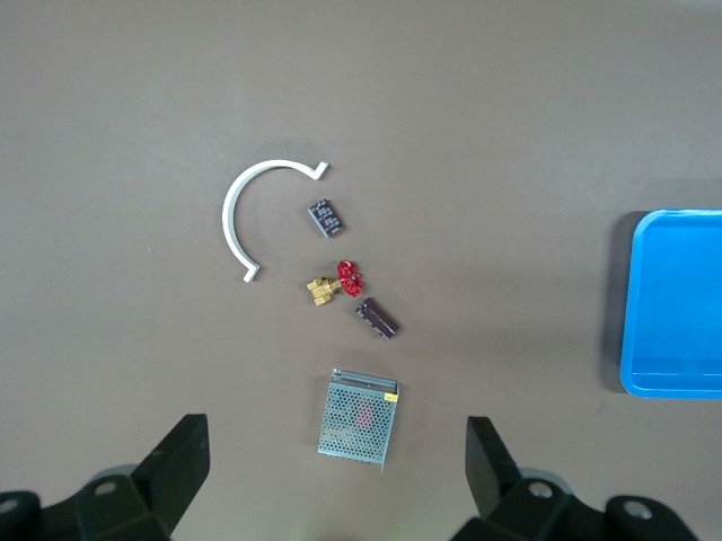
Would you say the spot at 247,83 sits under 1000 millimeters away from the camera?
Yes.
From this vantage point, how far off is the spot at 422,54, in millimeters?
586 millimeters or so.
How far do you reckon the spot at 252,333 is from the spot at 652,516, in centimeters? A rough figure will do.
That's roughly 60 centimeters.
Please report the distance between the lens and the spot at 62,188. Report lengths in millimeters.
Estimated at 628 millimeters.
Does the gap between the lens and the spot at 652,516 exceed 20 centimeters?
No.
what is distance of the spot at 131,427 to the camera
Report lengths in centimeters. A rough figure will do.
Maybe 68 centimeters.
